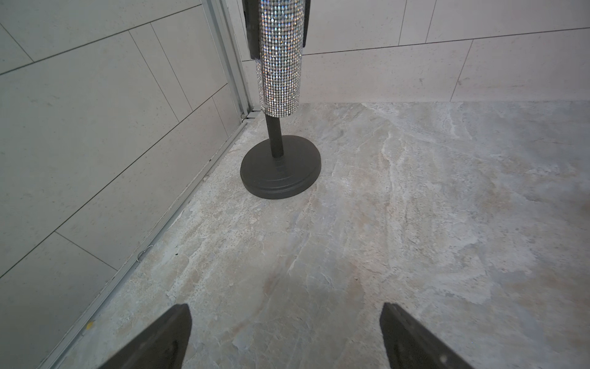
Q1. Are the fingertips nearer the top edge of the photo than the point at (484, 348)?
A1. yes

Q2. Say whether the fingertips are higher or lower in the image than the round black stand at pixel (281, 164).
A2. lower

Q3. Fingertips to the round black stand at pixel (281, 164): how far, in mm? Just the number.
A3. 190

